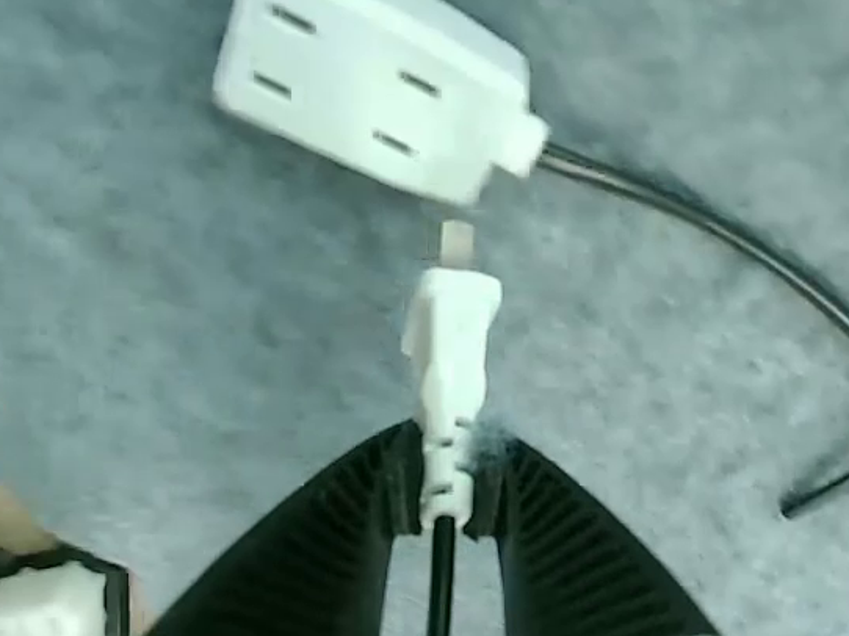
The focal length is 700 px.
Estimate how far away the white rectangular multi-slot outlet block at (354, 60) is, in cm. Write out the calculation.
Physical span ~ 5.8 cm
Endpoints: (231, 4), (542, 145)
Apparent span = sqrt((542 - 231)**2 + (145 - 4)**2) = 341 px
Depth = focal length * physical span / apparent span = 700 * 5.8 / 341 = 11.9 cm
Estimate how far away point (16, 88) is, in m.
0.14
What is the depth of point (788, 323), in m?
0.16
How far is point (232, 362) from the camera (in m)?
0.17
